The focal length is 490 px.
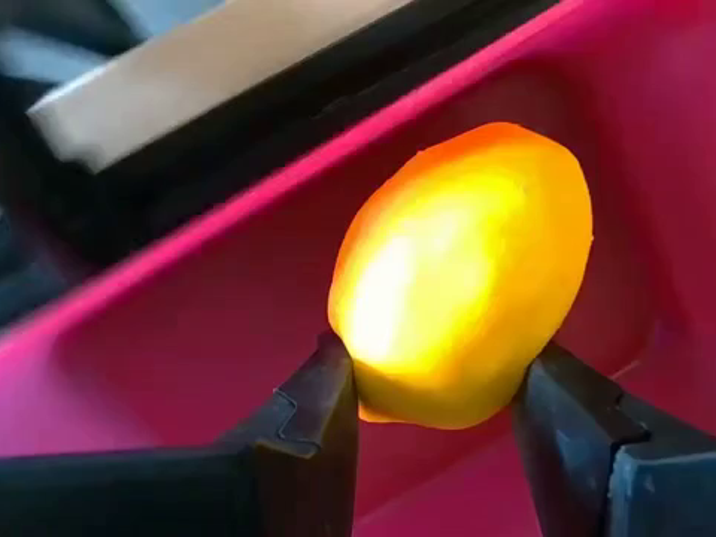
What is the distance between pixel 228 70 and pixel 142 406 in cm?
10.5

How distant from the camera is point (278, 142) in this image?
0.428ft

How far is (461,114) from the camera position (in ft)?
0.427

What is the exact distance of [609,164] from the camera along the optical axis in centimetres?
13.5

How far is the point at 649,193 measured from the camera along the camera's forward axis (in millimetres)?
132

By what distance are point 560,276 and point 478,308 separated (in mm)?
18

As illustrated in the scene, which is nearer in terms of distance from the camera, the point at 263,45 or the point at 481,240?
the point at 481,240

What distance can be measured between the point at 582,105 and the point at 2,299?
165mm

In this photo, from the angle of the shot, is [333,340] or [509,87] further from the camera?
[509,87]

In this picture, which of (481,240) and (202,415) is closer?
(481,240)

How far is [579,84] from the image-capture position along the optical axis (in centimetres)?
12.5

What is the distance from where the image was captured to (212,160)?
131 mm

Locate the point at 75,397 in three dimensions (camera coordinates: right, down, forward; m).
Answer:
(-0.081, 0.037, 0.146)

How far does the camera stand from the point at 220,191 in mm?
133

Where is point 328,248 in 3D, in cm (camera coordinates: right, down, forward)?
(-0.8, -0.6, 14.4)

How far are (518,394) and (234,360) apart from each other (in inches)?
3.73

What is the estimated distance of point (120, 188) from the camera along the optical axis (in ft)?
0.429
